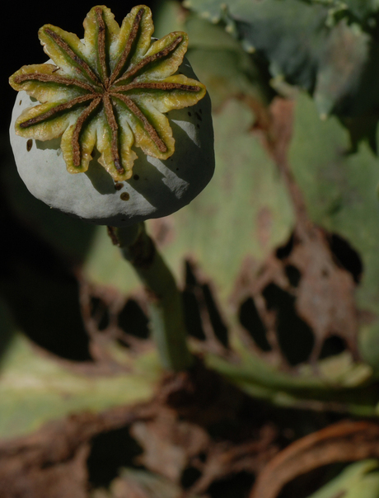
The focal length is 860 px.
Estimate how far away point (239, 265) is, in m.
0.320
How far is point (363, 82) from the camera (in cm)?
26.0
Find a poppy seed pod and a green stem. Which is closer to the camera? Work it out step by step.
Poppy seed pod: at (112, 121), depth ≈ 16.7 cm
Green stem: at (157, 295), depth ≈ 22.6 cm
Comparison: 16.7 < 22.6
Closer to the camera: poppy seed pod
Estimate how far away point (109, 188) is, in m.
0.171
